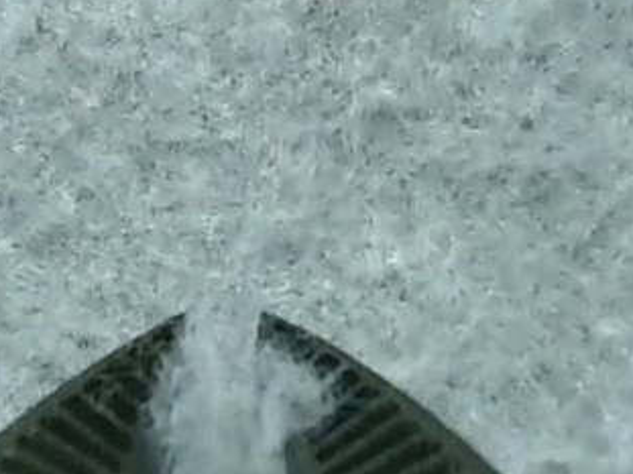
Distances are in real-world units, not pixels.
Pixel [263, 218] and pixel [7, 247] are 1.6 inches apart.
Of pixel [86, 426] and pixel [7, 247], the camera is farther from pixel [7, 247].
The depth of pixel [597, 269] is 5.3 inches.
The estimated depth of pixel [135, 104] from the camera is 5.5 inches.
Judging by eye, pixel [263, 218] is 5.4 inches from the camera.
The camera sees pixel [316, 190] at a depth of 5.4 inches.
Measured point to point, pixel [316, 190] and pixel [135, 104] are 1.2 inches apart.
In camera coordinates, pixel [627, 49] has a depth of 5.4 inches.
